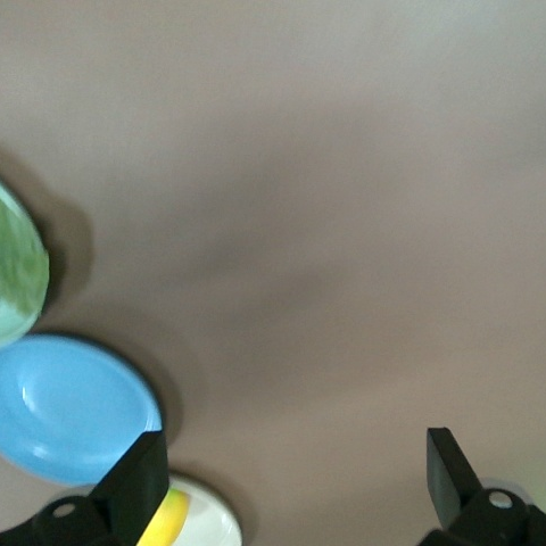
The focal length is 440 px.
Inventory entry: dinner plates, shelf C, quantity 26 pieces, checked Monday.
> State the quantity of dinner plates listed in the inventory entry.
The entry lists 26 pieces.
> From the wrist camera view, is the lemon located at (167, 520) on the gripper's left side? Reply YES or NO.
YES
> From the wrist camera's point of view, how high or low is the lemon located at (167, 520) relative to the gripper's aim, in meters? Round it.
0.25 meters down
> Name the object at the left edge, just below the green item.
It is a shiny blue plate or shallow dish.
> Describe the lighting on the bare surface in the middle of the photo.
Soft and diffuse, with blurry shadows
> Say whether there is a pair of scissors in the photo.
No, there are no scissors in the photo.
